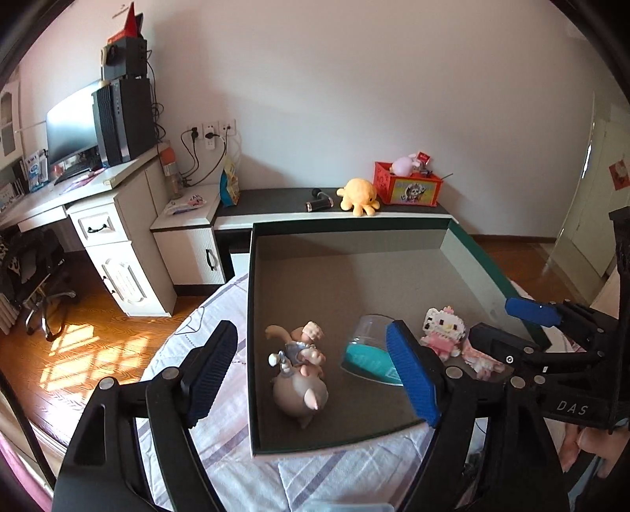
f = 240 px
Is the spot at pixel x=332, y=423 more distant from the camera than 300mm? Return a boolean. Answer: False
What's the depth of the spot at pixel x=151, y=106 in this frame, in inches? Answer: 31.8in
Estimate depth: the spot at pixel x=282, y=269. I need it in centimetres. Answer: 28.9cm
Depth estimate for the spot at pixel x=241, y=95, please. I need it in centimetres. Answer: 92.9cm
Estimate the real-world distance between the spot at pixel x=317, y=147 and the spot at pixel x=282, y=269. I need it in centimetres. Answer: 104.6cm
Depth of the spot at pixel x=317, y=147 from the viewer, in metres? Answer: 1.151m
